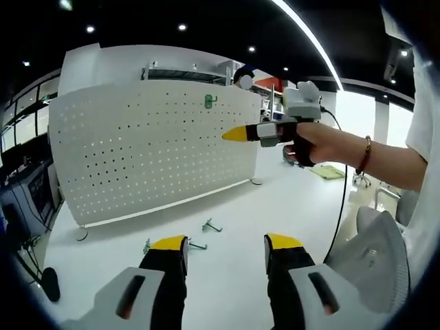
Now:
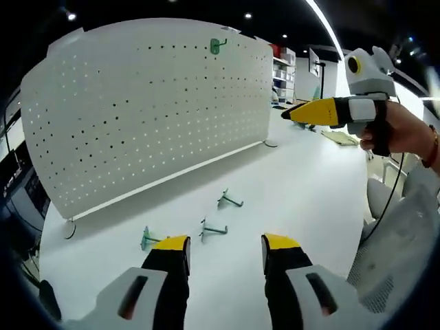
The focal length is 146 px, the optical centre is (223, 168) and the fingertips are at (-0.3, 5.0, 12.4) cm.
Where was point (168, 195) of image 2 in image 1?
[164, 220]
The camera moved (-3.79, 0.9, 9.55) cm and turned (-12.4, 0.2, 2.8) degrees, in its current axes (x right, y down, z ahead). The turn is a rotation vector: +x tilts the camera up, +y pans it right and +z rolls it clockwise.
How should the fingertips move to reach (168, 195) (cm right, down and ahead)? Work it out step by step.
In image 1: (164, 220)
Lens distortion: small
Without the rotation = (164, 220) rotated by (12.4, -0.2, -2.8) degrees = (168, 189)
Shift in y = 189 - 195 = -6 px, too small to triangulate
Depth by eye ≈ 29.9 cm
Right of the camera ≈ -11.9 cm
Down from the camera ≈ 5.9 cm
Offset = (right, down, depth) - fingertips = (-11.9, 5.9, 29.9) - (-0.3, 5.0, 12.4) = (-11.6, 0.9, 17.5) cm
Is that point where the fingertips would close? no
